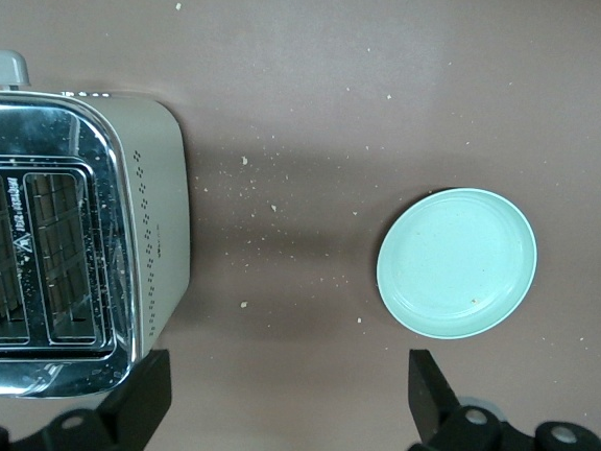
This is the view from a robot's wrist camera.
Question: Identify whichever of the blue plate at (457,257) and the toaster at (85,218) lies farther from the camera. Answer in a sentence.
Answer: The blue plate is farther.

Question: Tell me the width of the blue plate at (457,257) in the real world. Answer in a sentence.
Answer: My estimate is 20.0 centimeters.

Question: In three-dimensional space, how far apart are the toaster at (85,218) and the blue plate at (457,257)? Answer in a sentence.
Answer: The distance is about 41.3 centimeters.

